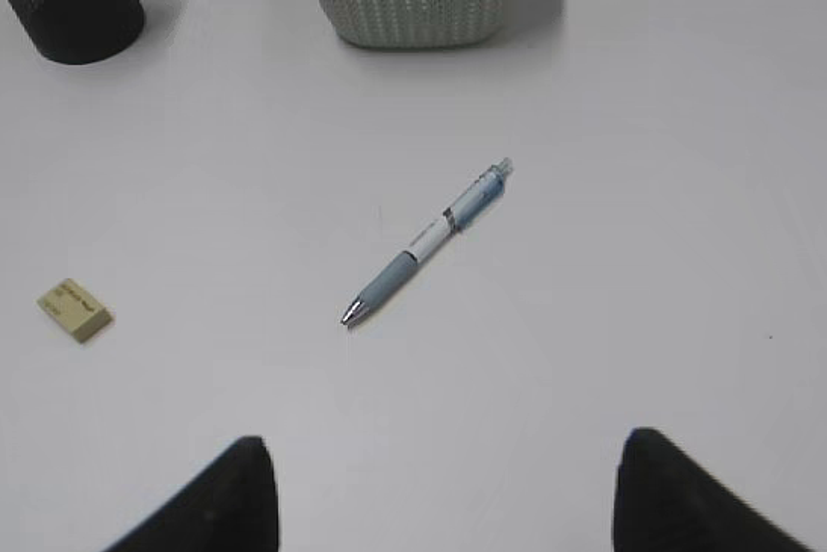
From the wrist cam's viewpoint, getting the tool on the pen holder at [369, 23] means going up.
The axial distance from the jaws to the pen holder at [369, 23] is 42cm.
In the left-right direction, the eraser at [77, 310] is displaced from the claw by 19cm left.
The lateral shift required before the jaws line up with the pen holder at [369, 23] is 4cm left.
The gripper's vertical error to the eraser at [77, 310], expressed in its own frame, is 8cm down.
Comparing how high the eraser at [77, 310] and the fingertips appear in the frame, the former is higher.
